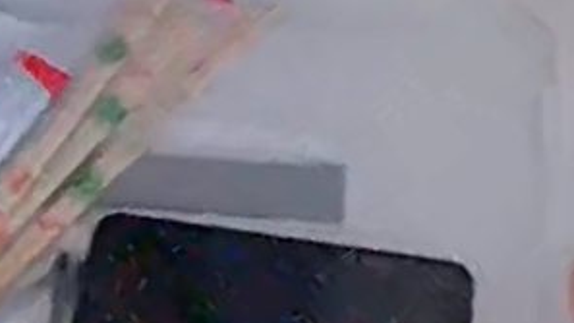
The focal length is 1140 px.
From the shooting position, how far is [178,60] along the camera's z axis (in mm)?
484

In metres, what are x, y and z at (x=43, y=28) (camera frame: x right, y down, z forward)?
(-0.106, -0.058, 0.488)

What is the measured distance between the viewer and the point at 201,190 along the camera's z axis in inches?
18.02

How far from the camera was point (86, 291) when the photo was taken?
43.3 centimetres

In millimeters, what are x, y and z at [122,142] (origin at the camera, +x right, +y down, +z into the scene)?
(-67, -8, 463)

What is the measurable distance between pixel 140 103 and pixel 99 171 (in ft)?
0.117

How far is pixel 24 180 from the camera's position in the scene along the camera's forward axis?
44.8cm

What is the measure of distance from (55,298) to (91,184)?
0.164 ft

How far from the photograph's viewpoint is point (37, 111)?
46.6 centimetres

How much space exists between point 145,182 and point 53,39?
81 millimetres

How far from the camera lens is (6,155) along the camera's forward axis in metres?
0.453

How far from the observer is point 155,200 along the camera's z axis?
0.453m

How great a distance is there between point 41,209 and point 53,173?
16 mm

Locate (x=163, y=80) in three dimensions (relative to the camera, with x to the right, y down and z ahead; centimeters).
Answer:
(-5.2, -3.4, 47.9)

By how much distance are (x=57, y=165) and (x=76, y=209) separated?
2.1 centimetres

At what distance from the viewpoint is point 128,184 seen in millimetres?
454

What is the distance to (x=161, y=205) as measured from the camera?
1.484ft
